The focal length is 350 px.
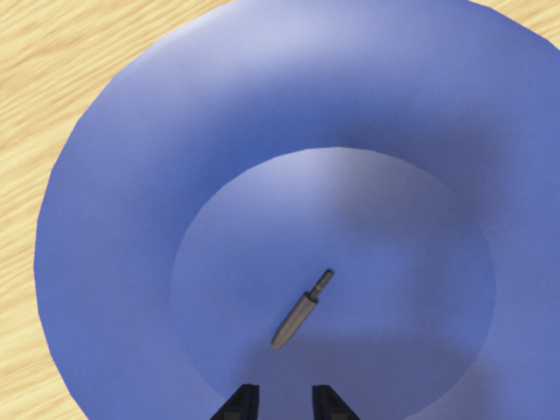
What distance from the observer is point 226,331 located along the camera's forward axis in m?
0.151

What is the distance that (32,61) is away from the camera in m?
0.127

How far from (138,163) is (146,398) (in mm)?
105

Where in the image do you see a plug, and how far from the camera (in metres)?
[300,311], 0.139 metres

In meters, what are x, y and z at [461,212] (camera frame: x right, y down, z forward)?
(0.068, 0.001, 0.132)

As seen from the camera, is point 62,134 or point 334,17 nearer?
point 334,17

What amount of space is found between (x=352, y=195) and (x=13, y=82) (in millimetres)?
133

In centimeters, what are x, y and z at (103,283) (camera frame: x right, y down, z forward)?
(-7.0, 2.9, 13.9)

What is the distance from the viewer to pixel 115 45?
124 mm

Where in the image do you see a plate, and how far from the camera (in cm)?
(299, 190), 13.2 cm

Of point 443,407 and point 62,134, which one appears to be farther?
point 443,407

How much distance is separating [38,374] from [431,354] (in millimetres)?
183

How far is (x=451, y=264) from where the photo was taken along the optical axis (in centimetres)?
13.8

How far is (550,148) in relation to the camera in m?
0.116

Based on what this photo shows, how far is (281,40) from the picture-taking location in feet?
0.359

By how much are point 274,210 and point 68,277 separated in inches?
3.32

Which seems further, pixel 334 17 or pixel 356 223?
pixel 356 223

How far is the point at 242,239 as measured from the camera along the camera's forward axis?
0.139 m

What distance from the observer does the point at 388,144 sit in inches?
4.92
